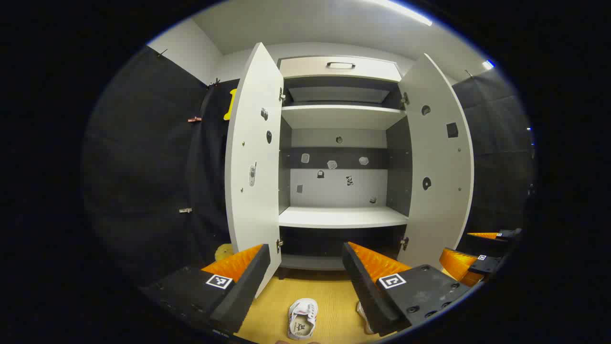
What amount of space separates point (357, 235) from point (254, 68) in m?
0.824

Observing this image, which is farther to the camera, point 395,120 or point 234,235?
point 395,120

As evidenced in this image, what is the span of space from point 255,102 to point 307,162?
476mm

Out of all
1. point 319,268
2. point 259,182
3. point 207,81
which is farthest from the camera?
point 207,81

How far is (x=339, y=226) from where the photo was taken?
42.9 cm

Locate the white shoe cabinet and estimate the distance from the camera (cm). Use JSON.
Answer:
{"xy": [341, 217], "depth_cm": 51.7}

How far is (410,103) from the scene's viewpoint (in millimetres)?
393

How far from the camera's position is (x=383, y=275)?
74mm

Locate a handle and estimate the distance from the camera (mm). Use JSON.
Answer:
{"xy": [340, 65], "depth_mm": 439}

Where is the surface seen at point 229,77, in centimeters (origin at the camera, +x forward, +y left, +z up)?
(94.8, 65.1, 93.5)

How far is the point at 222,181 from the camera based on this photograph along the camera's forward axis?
0.892 metres

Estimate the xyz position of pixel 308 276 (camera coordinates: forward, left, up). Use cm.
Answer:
(48.9, -1.2, -48.0)

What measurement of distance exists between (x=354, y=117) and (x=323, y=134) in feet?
0.698

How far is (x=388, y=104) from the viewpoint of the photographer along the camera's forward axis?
23.04 inches

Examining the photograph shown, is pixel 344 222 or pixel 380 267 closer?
pixel 380 267

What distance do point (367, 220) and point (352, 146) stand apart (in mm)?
428

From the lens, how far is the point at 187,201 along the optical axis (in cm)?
78.7

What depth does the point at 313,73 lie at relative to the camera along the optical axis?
1.493 ft

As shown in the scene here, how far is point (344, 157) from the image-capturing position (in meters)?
0.729
